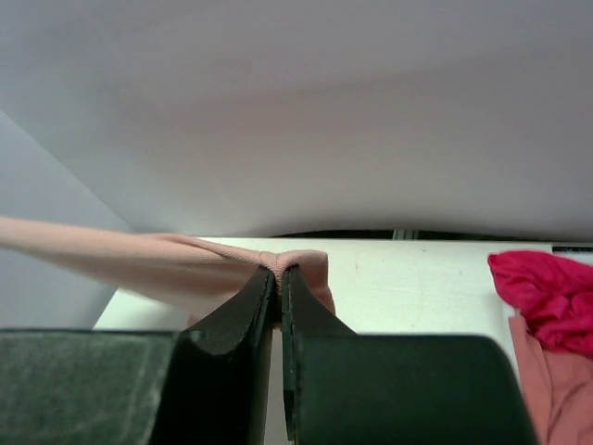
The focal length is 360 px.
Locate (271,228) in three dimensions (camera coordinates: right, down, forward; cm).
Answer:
(-6.2, 0.1, 88.3)

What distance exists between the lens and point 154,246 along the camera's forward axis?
18.1 cm

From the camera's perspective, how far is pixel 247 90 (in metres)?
0.583

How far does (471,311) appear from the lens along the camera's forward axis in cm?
59.6

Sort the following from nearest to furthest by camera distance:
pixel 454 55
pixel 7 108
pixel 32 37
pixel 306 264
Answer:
pixel 306 264 < pixel 454 55 < pixel 32 37 < pixel 7 108

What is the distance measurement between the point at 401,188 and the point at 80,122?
66.7 centimetres

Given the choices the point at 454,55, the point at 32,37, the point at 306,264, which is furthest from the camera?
the point at 32,37

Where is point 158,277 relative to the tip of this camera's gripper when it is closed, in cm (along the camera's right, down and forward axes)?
(-6.6, 0.9, 4.1)

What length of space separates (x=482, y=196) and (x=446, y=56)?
26.5cm

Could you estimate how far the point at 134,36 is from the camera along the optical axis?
558 mm

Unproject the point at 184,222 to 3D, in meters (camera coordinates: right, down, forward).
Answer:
(-0.298, -0.014, 0.966)

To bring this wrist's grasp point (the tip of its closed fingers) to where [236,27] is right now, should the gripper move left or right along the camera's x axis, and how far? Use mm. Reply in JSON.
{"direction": "left", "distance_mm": 77}

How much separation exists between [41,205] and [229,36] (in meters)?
0.642

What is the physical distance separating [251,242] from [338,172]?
326mm

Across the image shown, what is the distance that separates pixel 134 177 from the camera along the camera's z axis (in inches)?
33.79

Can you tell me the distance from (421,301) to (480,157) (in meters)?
0.261

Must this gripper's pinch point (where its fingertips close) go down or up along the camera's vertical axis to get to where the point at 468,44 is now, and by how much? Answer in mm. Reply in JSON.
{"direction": "up", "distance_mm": 236}

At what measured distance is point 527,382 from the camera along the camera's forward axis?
16.33 inches

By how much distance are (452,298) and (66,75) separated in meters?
0.801

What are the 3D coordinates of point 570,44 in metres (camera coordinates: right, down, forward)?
(0.302, -0.202, 0.396)

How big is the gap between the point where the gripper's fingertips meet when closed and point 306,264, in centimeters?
1.1

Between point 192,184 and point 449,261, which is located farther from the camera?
point 192,184

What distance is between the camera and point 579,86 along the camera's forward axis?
16.80 inches

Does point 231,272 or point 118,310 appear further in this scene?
point 118,310

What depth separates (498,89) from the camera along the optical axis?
1.515 feet

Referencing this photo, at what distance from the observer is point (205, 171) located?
0.778 m

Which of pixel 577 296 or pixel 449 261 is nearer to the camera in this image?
pixel 577 296
